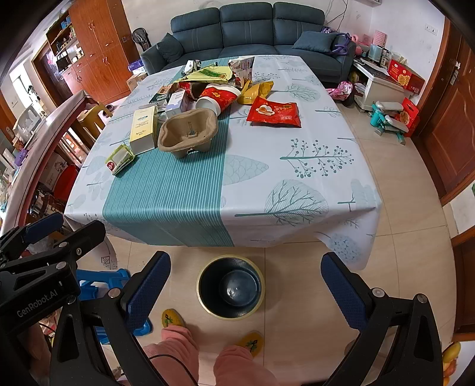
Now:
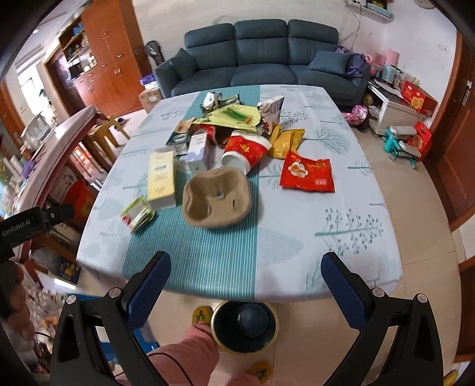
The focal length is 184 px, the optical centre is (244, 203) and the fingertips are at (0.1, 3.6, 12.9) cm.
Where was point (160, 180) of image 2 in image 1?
[141, 126]
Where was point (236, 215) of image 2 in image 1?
[204, 138]
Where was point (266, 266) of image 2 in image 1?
[231, 184]
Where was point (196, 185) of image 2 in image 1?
[172, 125]
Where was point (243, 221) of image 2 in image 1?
[212, 150]
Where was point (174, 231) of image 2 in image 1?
[151, 166]
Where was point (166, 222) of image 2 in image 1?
[144, 161]
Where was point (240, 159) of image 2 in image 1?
[211, 102]
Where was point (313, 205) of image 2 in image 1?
[279, 136]
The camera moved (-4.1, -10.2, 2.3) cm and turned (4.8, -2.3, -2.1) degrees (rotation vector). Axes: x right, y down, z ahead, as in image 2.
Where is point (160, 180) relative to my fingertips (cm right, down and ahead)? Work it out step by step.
Same point in image 1: (141, 126)
Lens distortion: too large to triangulate
Depth by eye ≈ 32.5 cm
Right of the camera ≈ -16.4 cm
Down from the camera ≈ -4.5 cm
Offset = (right, down, depth) - fingertips = (-16.4, -4.5, 32.5) - (0.1, 3.6, 12.9) = (-16.5, -8.1, 19.6) cm
Would closing now pinch that exact spot? no
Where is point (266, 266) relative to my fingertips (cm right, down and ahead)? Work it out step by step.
Same point in image 1: (231, 184)
Lens distortion: small
With the camera's turn undone = (231, 184) rotated by (-4.8, 2.3, 2.1) degrees = (239, 199)
Shift in y = 199 - 266 = -67 px
Pixels from centre = 199 - 203 = -4 px
Depth = (focal length × move down - pixels from centre × move ahead) / shift = (184 × (-10.2) - (-4) × 2.3) / (-67) = (-1876.8 - (-9.2)) / (-67) = -1867.6 / (-67) = 27.9 cm
Right of the camera ≈ 3.4 cm
Down from the camera ≈ 10.1 cm
Offset = (right, down, depth) - fingertips = (3.4, 10.1, 27.9) - (0.1, 3.6, 12.9) = (3.3, 6.5, 15.0) cm
Would closing now pinch that exact spot? no
